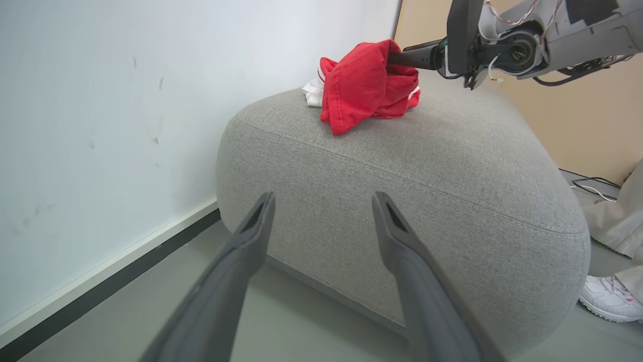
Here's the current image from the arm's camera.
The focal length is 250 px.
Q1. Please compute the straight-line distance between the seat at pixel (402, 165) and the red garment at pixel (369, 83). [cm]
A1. Somewhere around 11.7 cm.

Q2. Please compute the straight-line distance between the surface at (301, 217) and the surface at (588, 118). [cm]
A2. Somewhere around 154.8 cm.

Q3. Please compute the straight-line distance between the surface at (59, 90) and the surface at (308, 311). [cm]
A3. Somewhere around 50.5 cm.

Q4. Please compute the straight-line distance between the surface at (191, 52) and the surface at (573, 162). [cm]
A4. Somewhere around 172.3 cm.

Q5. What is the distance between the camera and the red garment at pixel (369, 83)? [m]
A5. It's roughly 0.318 m from the lens.

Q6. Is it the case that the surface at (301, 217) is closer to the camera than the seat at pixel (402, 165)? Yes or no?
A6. No.

